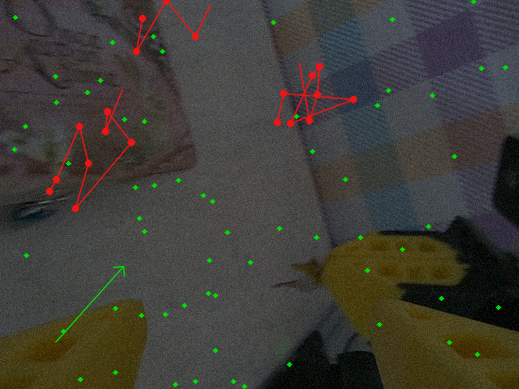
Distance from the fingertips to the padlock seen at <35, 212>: 182 millimetres.
